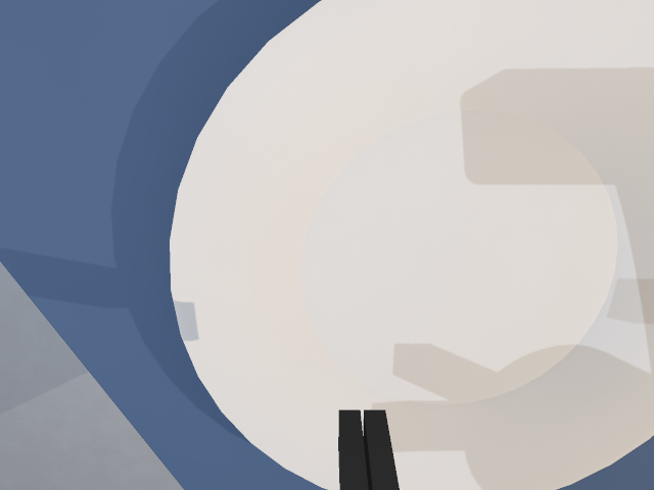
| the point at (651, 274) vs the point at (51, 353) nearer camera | The point at (651, 274). |
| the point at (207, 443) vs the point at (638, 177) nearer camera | The point at (638, 177). |
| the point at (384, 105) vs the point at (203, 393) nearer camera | The point at (384, 105). |
